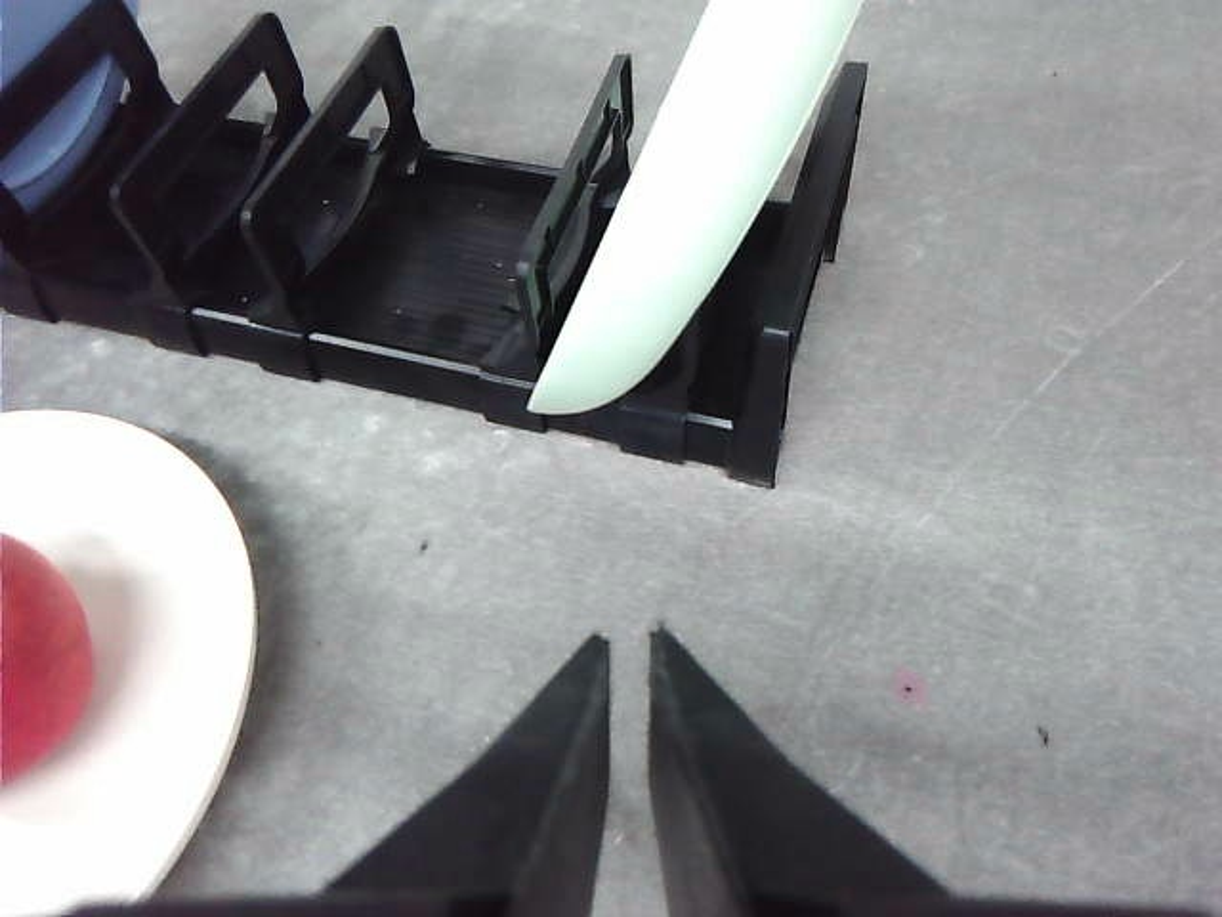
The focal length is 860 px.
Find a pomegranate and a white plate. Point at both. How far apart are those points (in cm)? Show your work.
Pomegranate: at (39, 656), depth ≈ 23.4 cm
White plate: at (165, 610), depth ≈ 28.3 cm
Gap across the image ≈ 0.9 cm
Depth gap = 28.3 − 23.4 = 4.9 cm
Straight-line distance = √(gap across the image² + depth gap²) = √(0.9² + 4.9²) = 5.0 cm
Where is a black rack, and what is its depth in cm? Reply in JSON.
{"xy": [440, 270], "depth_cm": 34.8}
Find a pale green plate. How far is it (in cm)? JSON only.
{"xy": [695, 191], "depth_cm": 17.0}
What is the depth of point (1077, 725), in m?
0.24
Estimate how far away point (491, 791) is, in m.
0.08
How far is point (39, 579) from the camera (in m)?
0.24
